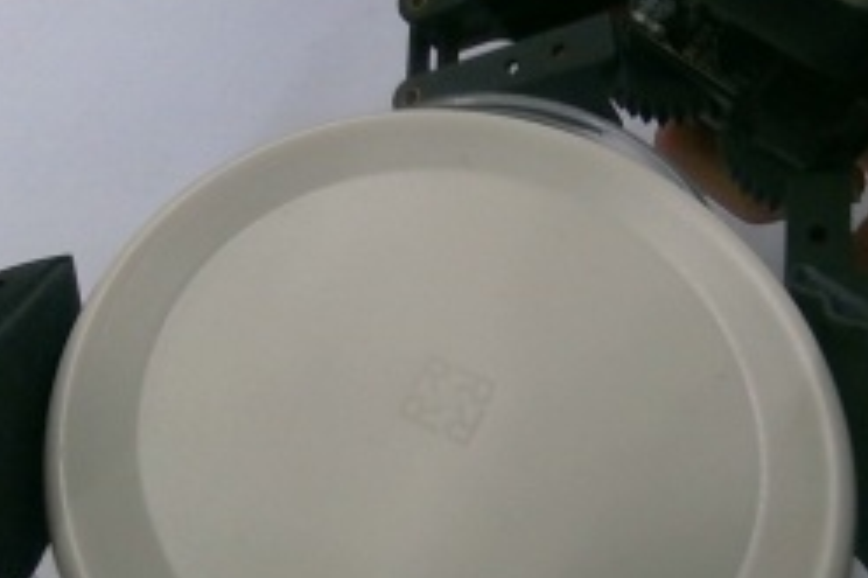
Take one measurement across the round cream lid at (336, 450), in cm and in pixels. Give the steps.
True size ≈ 7.4 cm
Edges: (50, 450), (845, 450)
Size in pixels = 845 − 50 = 795 px
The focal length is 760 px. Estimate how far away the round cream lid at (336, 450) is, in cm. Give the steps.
Distance from the camera = focal length × true size / size in pixels = 760 × 7.4 / 795 = 7.1 cm
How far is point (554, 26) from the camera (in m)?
0.177
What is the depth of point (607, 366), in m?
0.075
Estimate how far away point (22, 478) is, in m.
0.074
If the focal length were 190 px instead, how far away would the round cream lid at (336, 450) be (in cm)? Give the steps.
Distance from the camera = focal length × true size / size in pixels = 190 × 7.4 / 795 = 1.8 cm
